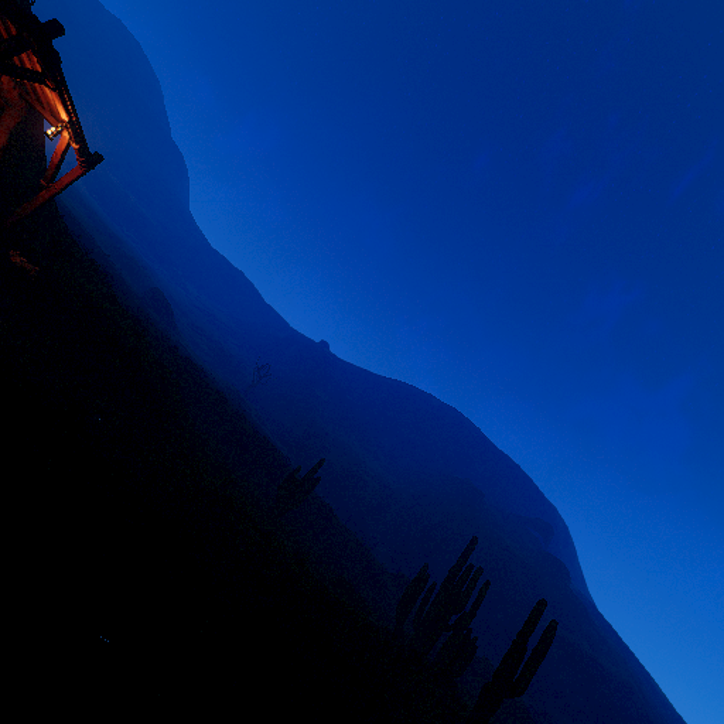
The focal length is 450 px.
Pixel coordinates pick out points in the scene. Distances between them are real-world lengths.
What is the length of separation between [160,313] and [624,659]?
227 ft

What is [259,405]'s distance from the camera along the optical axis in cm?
6847

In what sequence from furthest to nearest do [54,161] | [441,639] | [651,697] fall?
1. [651,697]
2. [441,639]
3. [54,161]

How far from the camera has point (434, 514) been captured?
60.1 m

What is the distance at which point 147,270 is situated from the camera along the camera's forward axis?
243 ft

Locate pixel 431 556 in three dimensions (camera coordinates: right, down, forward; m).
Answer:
(7.78, 21.78, 51.07)

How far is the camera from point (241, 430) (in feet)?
104

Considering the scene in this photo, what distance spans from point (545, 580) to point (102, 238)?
7276 centimetres

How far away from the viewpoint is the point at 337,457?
62.1m

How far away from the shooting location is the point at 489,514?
67.4 m

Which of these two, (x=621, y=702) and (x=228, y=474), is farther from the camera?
(x=621, y=702)

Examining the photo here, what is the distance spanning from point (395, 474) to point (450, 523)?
1598 centimetres

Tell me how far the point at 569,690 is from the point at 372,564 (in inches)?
902

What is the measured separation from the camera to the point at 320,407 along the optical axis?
77500mm

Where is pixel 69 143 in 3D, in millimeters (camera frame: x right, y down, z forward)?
(-7839, -5831, 11942)

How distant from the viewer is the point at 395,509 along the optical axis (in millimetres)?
58542

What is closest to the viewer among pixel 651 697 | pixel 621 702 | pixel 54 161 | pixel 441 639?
pixel 54 161

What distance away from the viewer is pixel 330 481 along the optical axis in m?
55.7

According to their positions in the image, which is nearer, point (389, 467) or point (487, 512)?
point (487, 512)

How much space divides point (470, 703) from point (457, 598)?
6679 mm

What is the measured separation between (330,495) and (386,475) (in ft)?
58.4

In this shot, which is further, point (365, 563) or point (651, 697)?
point (651, 697)

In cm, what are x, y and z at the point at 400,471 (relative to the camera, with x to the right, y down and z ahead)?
(633, 1808, 7454)
